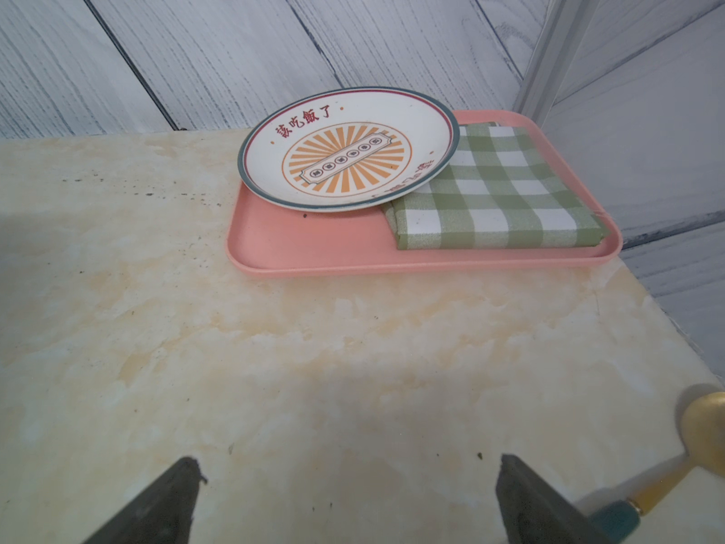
Distance of the spot at <498, 78> from the lens? Answer in a sentence. It's 14.4 inches away.
Pick the farther one: the spot at <151, 329> or the spot at <296, 496>. Answer in a sentence. It's the spot at <151, 329>.
I'm checking: the spot at <699, 65> further than 4.3 inches from the camera? Yep
What's the length of the vector from the spot at <699, 65> to the spot at <349, 449>? Tell me briefly. About 13.9 inches.
Camera distance of the spot at <243, 84>? Answer in a sentence. I'd say 13.4 inches.
Depth comparison between the spot at <322, 140> and the spot at <349, 449>: which is farther? Answer in a sentence. It's the spot at <322, 140>.
